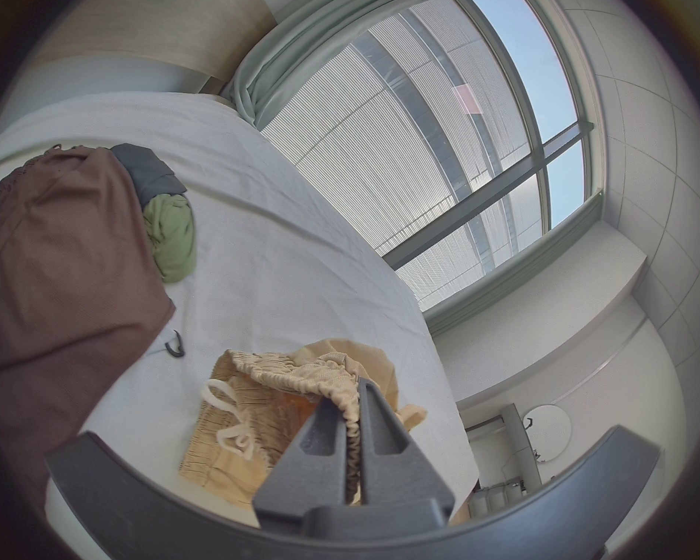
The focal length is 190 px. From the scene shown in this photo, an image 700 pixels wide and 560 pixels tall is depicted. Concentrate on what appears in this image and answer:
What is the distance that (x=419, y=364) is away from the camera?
30.33 inches

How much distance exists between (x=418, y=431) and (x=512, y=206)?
5.864ft

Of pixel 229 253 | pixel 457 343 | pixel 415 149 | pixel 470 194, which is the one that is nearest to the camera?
pixel 229 253

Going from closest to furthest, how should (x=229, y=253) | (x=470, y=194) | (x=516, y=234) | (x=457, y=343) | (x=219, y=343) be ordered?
1. (x=219, y=343)
2. (x=229, y=253)
3. (x=470, y=194)
4. (x=516, y=234)
5. (x=457, y=343)

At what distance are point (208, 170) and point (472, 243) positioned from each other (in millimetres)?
1778

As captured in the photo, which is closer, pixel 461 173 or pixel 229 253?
pixel 229 253

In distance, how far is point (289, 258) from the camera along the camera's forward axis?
449 millimetres

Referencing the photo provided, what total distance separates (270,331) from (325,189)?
112.2 cm

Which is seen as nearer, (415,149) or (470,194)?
(415,149)

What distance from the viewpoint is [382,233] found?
144.5 centimetres

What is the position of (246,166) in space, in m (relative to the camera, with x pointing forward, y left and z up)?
(0.503, 0.327, 0.360)

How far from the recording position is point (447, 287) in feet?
5.768

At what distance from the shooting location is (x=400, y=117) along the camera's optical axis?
924 millimetres

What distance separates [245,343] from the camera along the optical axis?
0.806 ft

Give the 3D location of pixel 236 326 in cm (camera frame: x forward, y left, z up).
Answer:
(24.9, 16.5, -6.8)

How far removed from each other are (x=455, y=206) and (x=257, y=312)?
1.569 metres

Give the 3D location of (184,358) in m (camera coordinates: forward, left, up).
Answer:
(0.168, 0.190, -0.090)

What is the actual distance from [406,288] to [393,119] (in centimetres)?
120.4

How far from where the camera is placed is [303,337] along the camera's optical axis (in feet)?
1.139

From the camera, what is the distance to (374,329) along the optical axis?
608mm

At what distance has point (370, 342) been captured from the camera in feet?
1.756

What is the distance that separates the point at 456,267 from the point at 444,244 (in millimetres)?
317

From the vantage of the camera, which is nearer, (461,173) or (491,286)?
(461,173)
